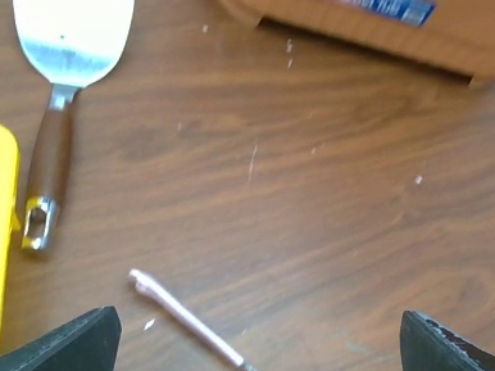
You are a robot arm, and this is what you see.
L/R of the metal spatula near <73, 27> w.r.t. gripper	left
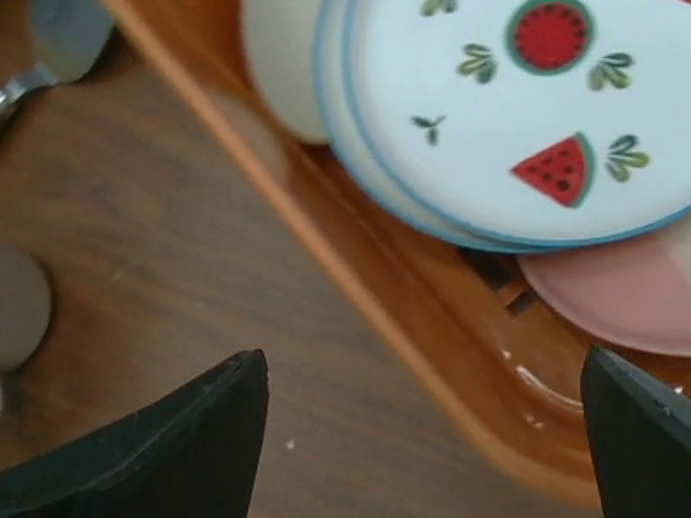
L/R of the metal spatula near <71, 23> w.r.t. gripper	left
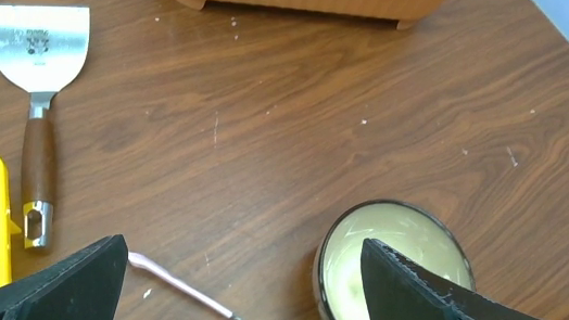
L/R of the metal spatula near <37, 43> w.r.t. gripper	left
